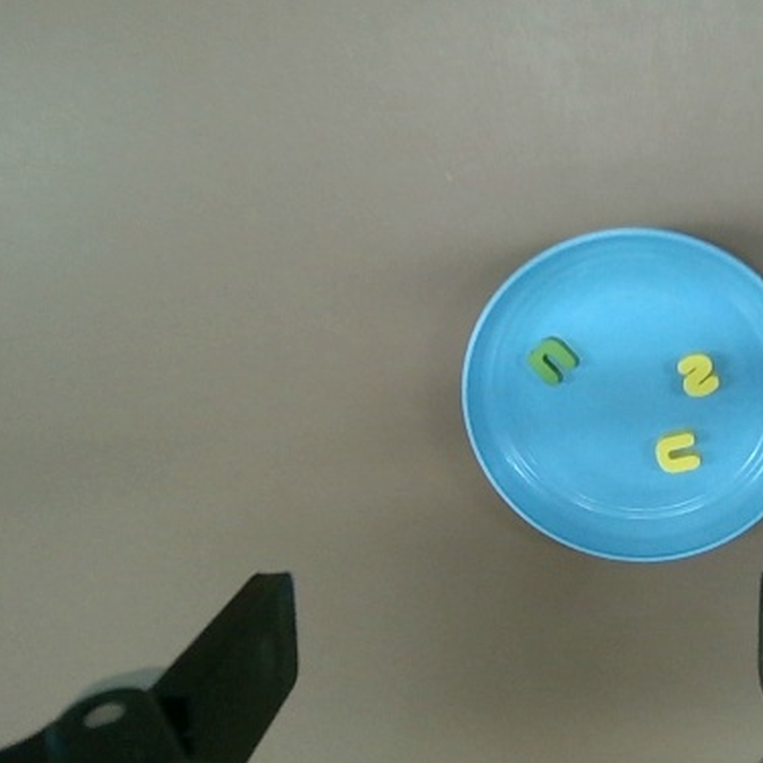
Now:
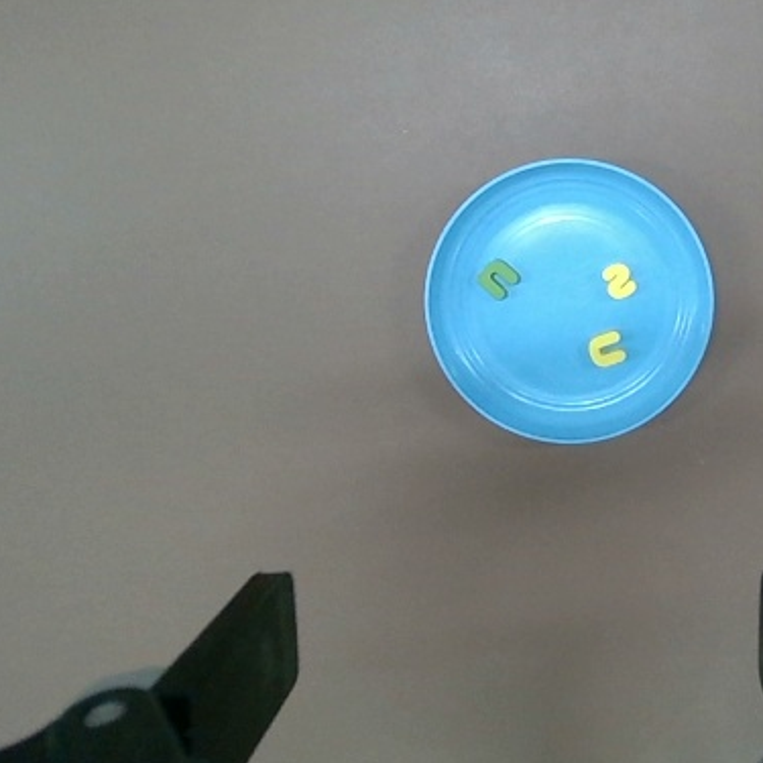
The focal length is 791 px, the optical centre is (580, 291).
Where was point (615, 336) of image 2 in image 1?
[688, 439]
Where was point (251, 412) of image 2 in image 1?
[266, 480]
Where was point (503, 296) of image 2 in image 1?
[556, 380]
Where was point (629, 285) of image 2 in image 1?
[710, 381]
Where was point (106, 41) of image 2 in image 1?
[113, 52]
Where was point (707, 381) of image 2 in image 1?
out of view
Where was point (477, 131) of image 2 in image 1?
[536, 181]
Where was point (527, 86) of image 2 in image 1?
[601, 130]
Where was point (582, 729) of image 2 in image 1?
out of view
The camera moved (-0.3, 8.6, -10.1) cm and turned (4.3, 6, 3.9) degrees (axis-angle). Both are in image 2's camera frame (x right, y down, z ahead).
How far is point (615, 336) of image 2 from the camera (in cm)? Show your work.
In image 1: (688, 439)
Lens distortion: small
With the camera's turn undone = (688, 439) rotated by (-4.3, -6, -3.9) degrees = (618, 495)
Shift in y = 495 - 336 = 159 px
Pixels from centre = 495 - 291 = 204 px
Depth = (focal length × move down - pixels from centre × move ahead) / shift = (791 × 8.6 - 204 × (-10.1)) / 159 = (6802.6 - (-2060.4)) / 159 = 8863 / 159 = 55.7 cm
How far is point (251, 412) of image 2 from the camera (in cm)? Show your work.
In image 1: (266, 480)
Lens distortion: small
With the camera's turn undone = (266, 480) rotated by (-4.3, -6, -3.9) degrees = (174, 581)
Shift in y = 581 - 412 = 169 px
Pixels from centre = 581 - 291 = 290 px
Depth = (focal length × move down - pixels from centre × move ahead) / shift = (791 × 8.6 - 290 × (-10.1)) / 169 = (6802.6 - (-2929)) / 169 = 9731.6 / 169 = 57.6 cm
